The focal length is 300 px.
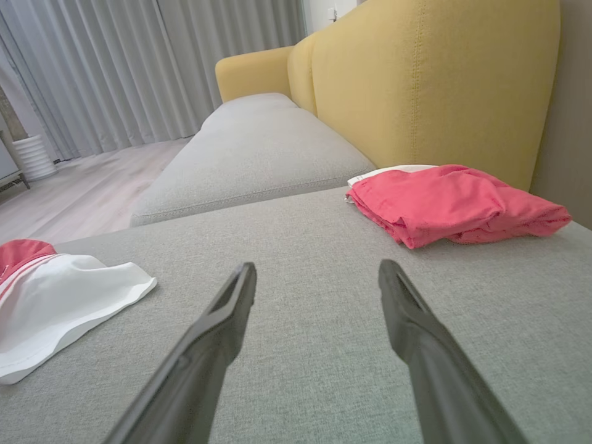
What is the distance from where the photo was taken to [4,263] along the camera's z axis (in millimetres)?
275

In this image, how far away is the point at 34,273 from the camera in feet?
0.859

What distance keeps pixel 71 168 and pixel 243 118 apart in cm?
262.3

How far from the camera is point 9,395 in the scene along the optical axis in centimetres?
20.5

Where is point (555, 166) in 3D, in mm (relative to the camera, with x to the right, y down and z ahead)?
(532, -116, 591)

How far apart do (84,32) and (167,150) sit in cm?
148.1

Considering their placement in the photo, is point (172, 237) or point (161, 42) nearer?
point (172, 237)

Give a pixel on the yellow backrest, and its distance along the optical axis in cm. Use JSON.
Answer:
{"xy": [430, 81], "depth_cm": 54.1}

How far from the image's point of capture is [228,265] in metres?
0.300

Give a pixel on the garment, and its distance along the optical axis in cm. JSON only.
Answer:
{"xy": [11, 296], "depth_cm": 24.7}

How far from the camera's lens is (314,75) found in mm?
1458

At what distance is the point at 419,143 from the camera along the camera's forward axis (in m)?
0.595

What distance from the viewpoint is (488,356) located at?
176 mm

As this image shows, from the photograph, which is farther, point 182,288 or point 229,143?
point 229,143

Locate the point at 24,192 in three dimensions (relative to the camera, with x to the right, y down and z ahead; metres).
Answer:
(-2.241, -0.246, 2.579)

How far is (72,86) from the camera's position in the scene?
10.981 feet

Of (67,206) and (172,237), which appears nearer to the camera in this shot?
(172,237)

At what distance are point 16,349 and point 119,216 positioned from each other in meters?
1.572

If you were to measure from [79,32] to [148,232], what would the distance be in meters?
3.846
